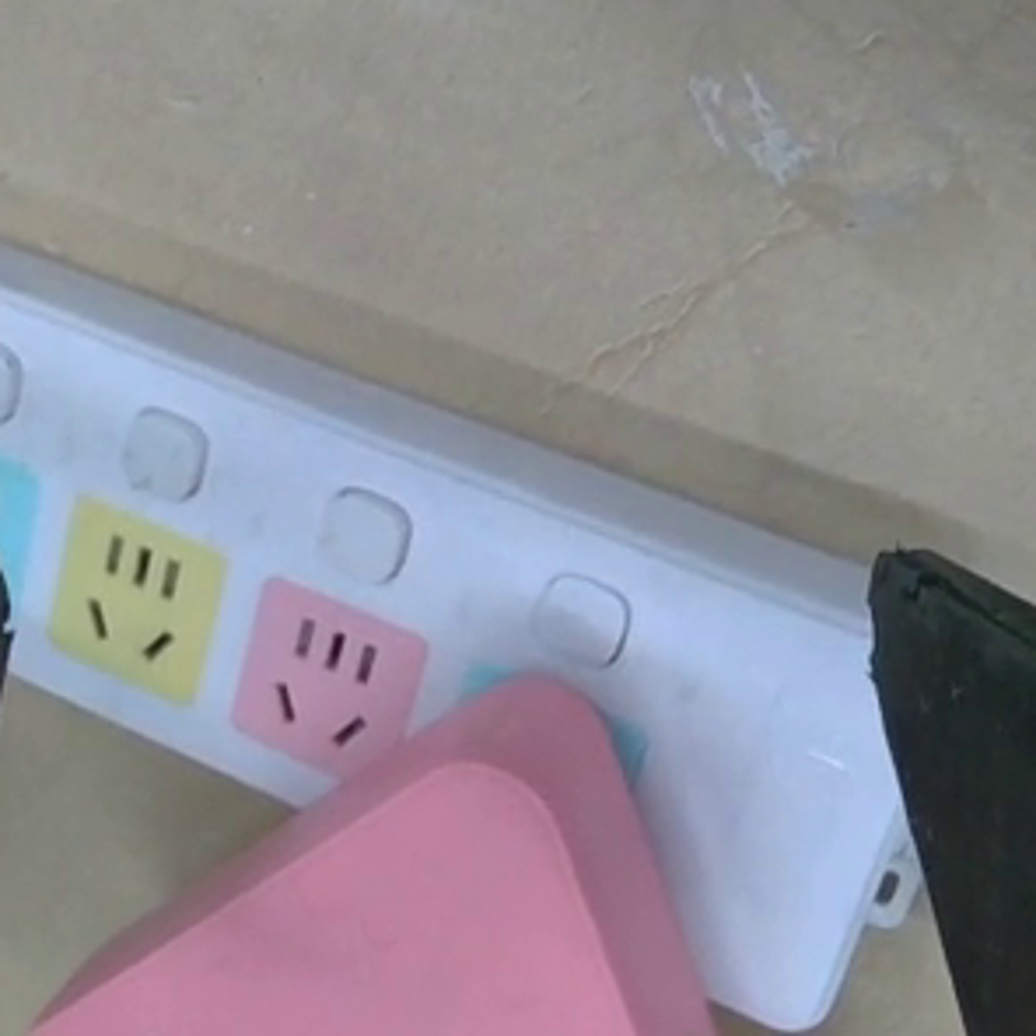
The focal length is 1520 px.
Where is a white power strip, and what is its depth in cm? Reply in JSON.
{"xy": [302, 554], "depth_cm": 27.9}
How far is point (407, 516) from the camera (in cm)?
27.1
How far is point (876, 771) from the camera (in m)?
0.250
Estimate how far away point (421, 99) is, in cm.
28.9
